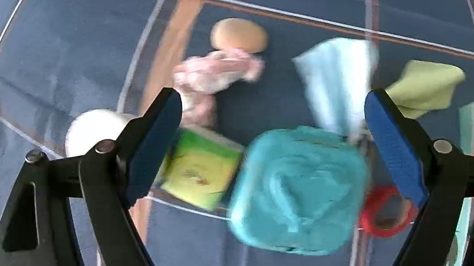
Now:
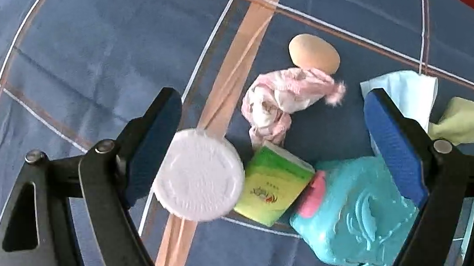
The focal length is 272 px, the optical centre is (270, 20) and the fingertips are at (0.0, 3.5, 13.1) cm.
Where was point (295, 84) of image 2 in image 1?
[208, 64]
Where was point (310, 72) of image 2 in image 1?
[230, 52]
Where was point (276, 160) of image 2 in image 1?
[199, 141]
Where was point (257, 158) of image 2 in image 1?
[182, 140]
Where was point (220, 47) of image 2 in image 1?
[152, 43]
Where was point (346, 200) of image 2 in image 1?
[257, 177]
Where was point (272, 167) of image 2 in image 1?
[197, 148]
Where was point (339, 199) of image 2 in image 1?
[251, 177]
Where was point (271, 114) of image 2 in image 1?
[191, 96]
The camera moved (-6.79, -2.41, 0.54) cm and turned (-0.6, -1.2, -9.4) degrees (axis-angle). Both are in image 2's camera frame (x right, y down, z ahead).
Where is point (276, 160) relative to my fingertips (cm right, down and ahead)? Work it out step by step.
In image 1: (199, 141)
Lens distortion: too large to triangulate
Depth ≈ 18.3 cm
Right of the camera ≈ 0.4 cm
Down from the camera ≈ 10.4 cm
From the fingertips = (right, down, depth) - fingertips = (0.4, 10.4, 18.3) - (0.0, 3.5, 13.1) = (0.4, 6.9, 5.2) cm
Between the fingers? no
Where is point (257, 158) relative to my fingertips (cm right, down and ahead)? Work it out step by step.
In image 1: (182, 140)
Lens distortion: too large to triangulate
Depth ≈ 18.4 cm
Right of the camera ≈ -1.0 cm
Down from the camera ≈ 10.3 cm
From the fingertips = (right, down, depth) - fingertips = (-1.0, 10.3, 18.4) - (0.0, 3.5, 13.1) = (-1.0, 6.8, 5.3) cm
Between the fingers? no
